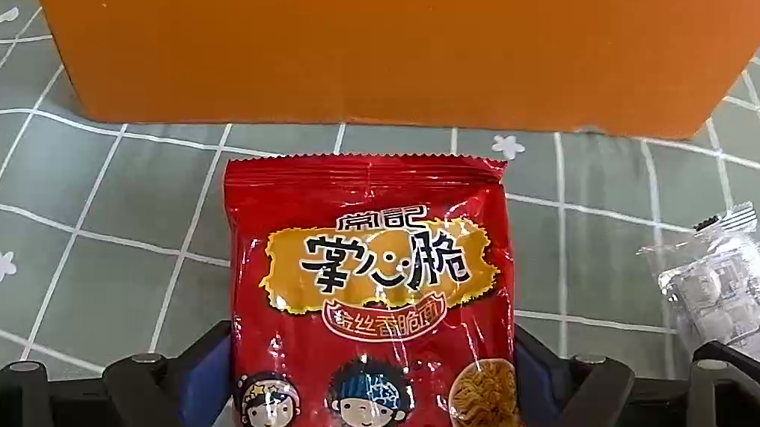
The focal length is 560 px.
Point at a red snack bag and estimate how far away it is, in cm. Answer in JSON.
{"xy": [369, 267], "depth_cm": 13.4}
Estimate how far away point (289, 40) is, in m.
0.168
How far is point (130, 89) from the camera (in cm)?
18.0
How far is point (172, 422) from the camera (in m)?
0.075
